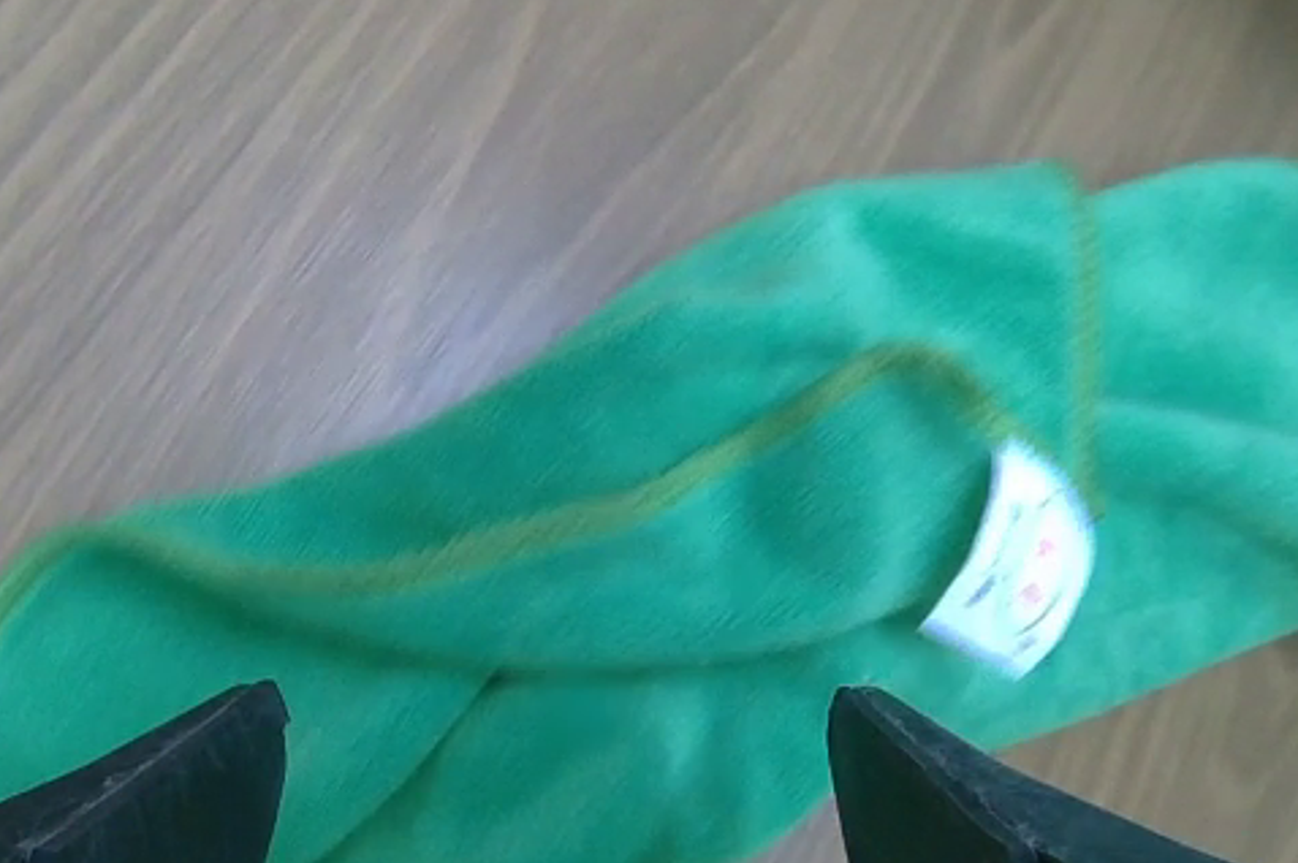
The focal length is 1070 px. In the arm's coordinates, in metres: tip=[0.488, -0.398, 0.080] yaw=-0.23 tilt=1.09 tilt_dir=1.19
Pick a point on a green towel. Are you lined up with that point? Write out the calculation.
Green towel: pixel (555, 622)
Where the gripper would land if lowered vertically: (509, 719)
Error right in the picture ≈ 0.007 m
Error up in the picture ≈ 0.016 m
Picture right, in the arm's axes = (cos(yaw), sin(yaw)) = (cos(-0.23), sin(-0.23)) = (0.974, -0.228)
Picture up, in the arm's axes = (-sin(yaw), cos(yaw)) = (0.228, 0.974)
Move = error right × picture right + error up × picture up = 0.007 × (0.974, -0.228) + 0.016 × (0.228, 0.974) = (0.010, 0.014) m
Target = tip + move = (0.488, -0.398) + (0.010, 0.014) = (0.498, -0.384) m
Length of the move = √(0.010² + 0.014²) = 0.017 m
Lined up (within 0.02 m)? 0.017 < 0.02, so yes
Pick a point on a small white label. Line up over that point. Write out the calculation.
Small white label: pixel (1008, 603)
Where the gripper would land if lowered vertically: (509, 719)
Error right in the picture ≈ 0.082 m
Error up in the picture ≈ 0.019 m
Picture right, in the arm's axes = (cos(yaw), sin(yaw)) = (cos(-0.23), sin(-0.23)) = (0.974, -0.228)
Picture up, in the arm's axes = (-sin(yaw), cos(yaw)) = (0.228, 0.974)
Move = error right × picture right + error up × picture up = 0.082 × (0.974, -0.228) + 0.019 × (0.228, 0.974) = (0.084, 0.000) m
Target = tip + move = (0.488, -0.398) + (0.084, 0.000) = (0.572, -0.398) m
Length of the move = √(0.084² + 0.000²) = 0.084 m
Lined up before moving (within 0.02 m)? 0.084 ≥ 0.02, so no
